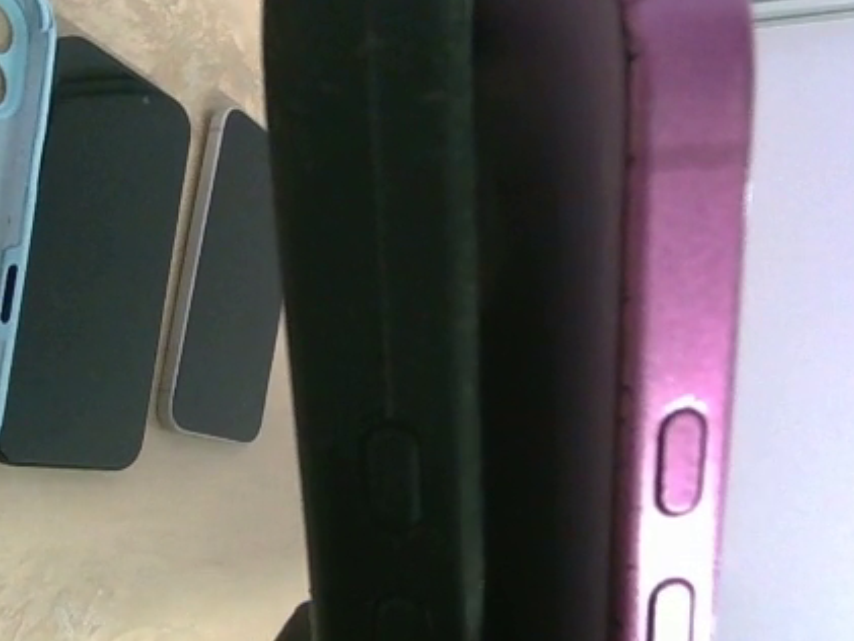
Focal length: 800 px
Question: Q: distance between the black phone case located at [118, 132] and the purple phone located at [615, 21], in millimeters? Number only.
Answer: 267

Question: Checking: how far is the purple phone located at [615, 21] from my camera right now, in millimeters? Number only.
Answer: 50

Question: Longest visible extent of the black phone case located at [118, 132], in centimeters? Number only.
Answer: 15

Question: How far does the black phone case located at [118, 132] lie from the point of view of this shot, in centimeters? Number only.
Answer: 29

